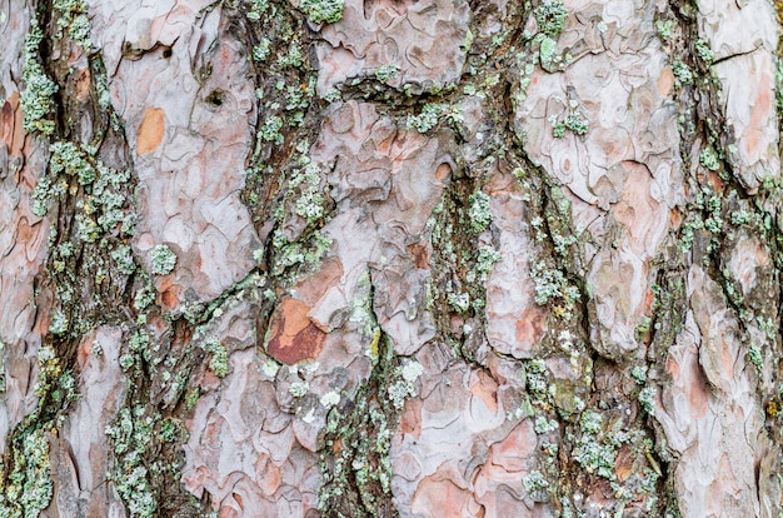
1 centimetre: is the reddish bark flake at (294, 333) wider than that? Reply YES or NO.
YES

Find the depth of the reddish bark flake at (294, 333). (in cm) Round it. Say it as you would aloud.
sixty-two centimetres

